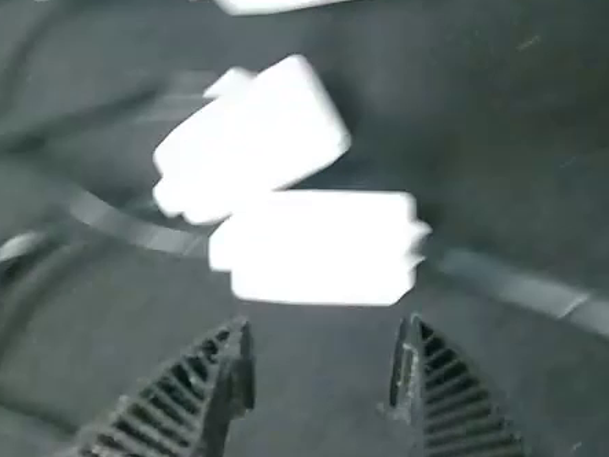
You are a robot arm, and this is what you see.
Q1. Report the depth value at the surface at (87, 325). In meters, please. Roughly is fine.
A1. 0.21 meters

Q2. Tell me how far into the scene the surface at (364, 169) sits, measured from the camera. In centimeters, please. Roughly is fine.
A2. 19 centimeters

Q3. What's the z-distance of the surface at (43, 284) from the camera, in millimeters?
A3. 216 millimeters

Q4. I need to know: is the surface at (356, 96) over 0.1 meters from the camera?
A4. yes

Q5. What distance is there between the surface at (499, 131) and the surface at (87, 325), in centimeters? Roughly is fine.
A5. 15 centimeters

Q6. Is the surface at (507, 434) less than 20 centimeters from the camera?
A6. yes

